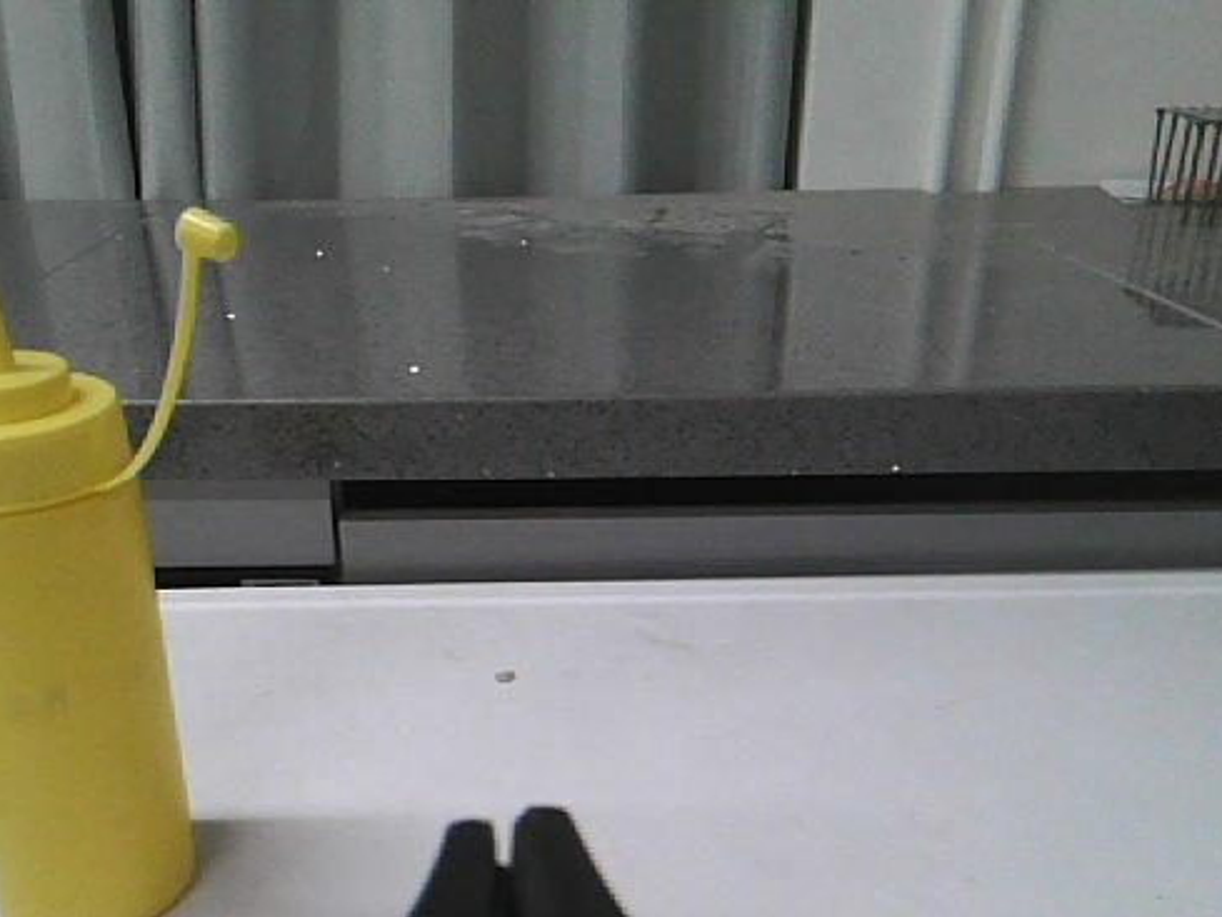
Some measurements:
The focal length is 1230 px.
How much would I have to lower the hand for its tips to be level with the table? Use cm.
18.4 centimetres
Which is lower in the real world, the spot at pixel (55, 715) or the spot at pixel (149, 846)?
The spot at pixel (149, 846)
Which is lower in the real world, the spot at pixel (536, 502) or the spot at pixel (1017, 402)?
The spot at pixel (536, 502)
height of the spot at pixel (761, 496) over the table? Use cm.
3.2 centimetres
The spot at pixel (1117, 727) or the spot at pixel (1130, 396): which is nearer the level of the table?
The spot at pixel (1117, 727)
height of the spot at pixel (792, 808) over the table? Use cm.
0.0 centimetres
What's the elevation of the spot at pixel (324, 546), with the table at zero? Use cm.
1.6 centimetres
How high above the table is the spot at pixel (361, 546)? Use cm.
1.6 centimetres
